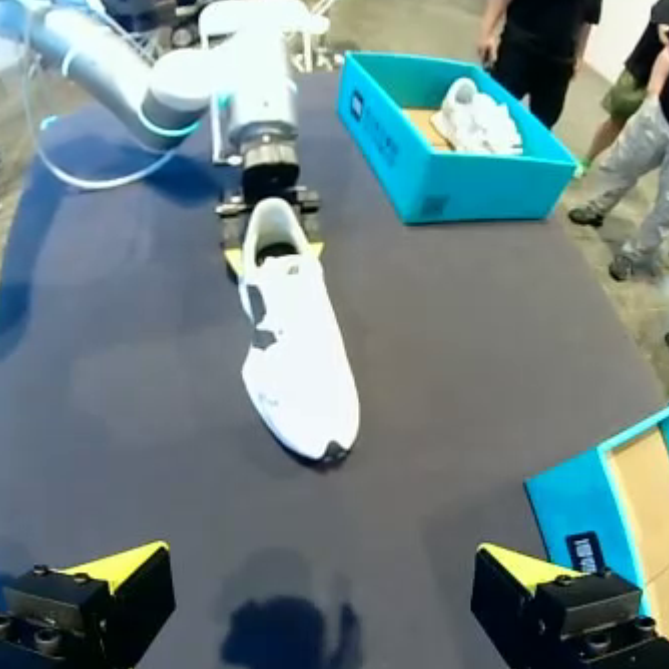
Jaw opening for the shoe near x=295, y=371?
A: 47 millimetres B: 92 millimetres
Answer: B: 92 millimetres
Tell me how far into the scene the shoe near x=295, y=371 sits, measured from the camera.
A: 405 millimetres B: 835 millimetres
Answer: A: 405 millimetres
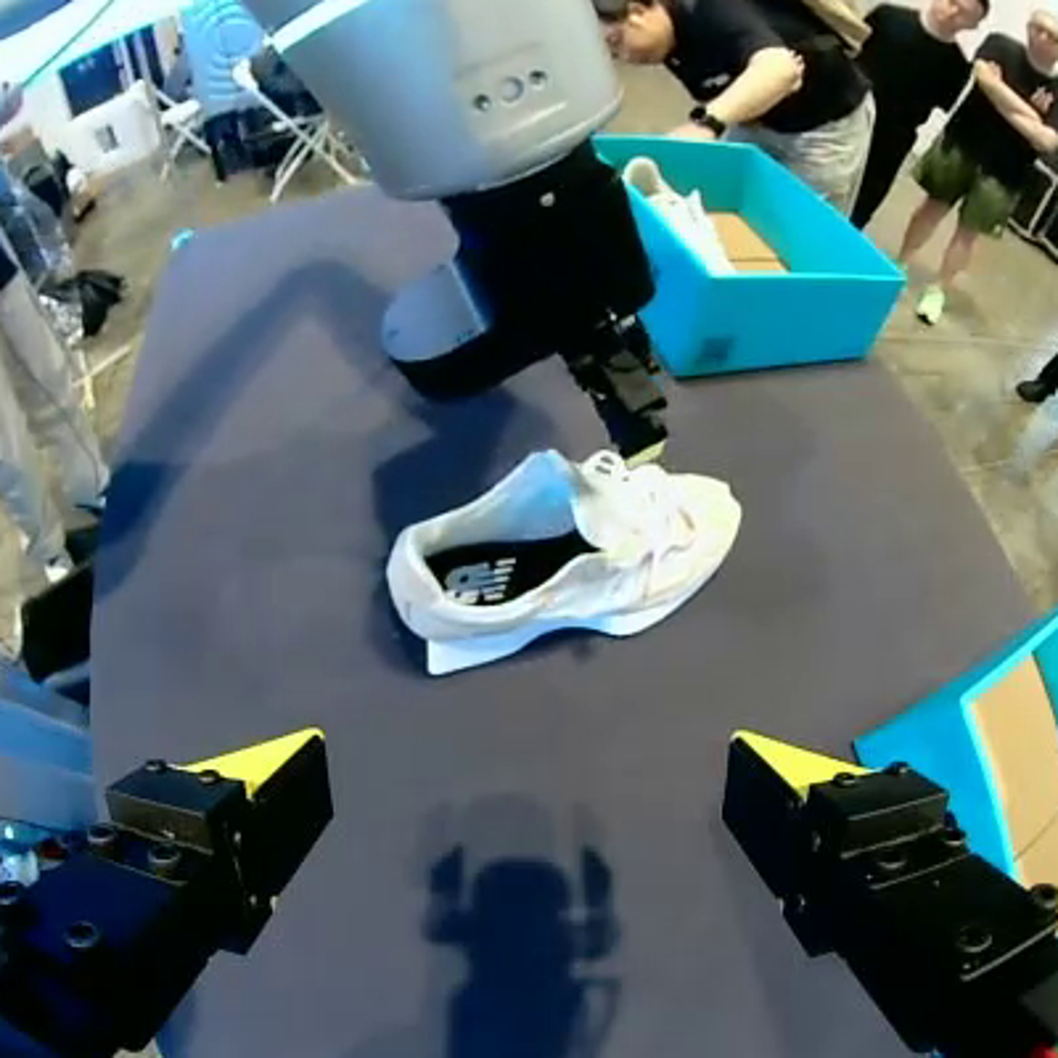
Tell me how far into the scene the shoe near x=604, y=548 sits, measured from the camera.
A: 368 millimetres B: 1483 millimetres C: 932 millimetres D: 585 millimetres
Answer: A: 368 millimetres
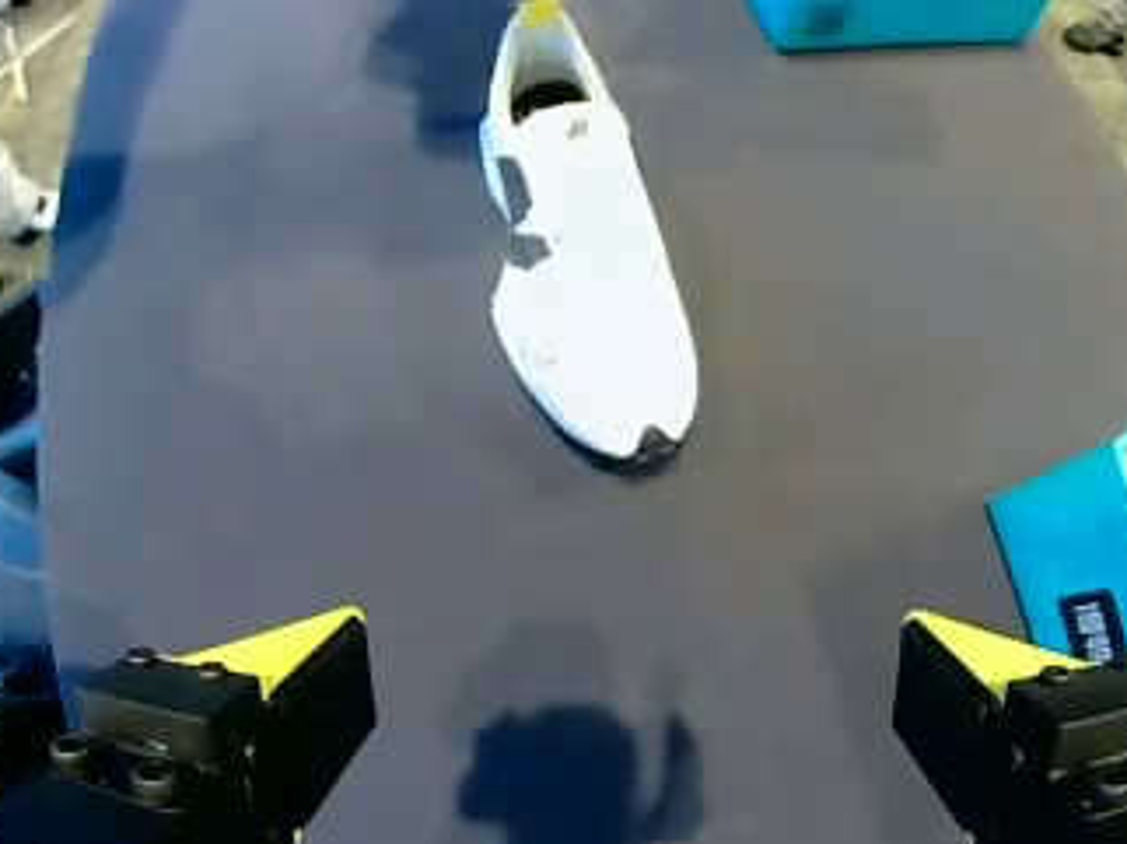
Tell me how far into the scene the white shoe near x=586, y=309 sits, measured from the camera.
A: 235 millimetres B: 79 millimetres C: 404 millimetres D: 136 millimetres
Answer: C: 404 millimetres
